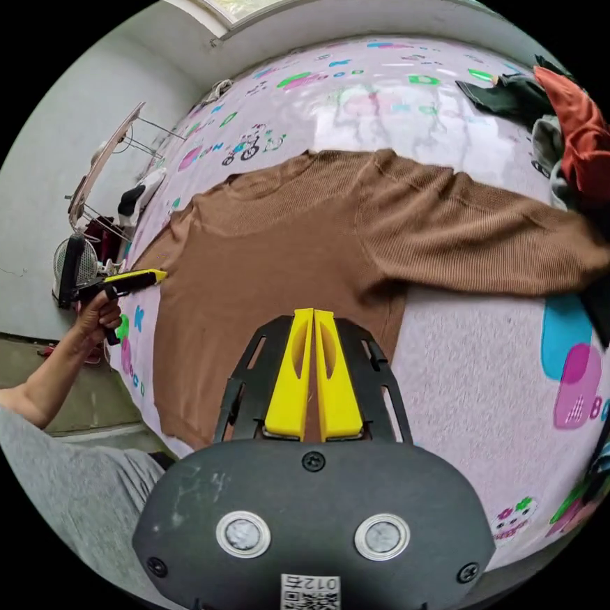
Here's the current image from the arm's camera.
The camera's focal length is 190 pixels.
[request] How far does the surface at (450, 456) sit from the surface at (452, 447)?
[reply] approximately 1.3 cm
[request] depth of the surface at (452, 447)
[reply] approximately 15.0 cm
[request] Which of the surface at (362, 385) or the surface at (271, 145) is the shorter distance from the camera?
[reply] the surface at (362, 385)
[request] What's the range from the camera to the surface at (288, 135)?
[reply] approximately 36.9 cm
[request] What depth does the camera see the surface at (354, 276) at?
[reply] approximately 24.3 cm
[request] What is the direct line distance between the surface at (288, 135) and the surface at (448, 259)?
[reply] approximately 45.1 cm
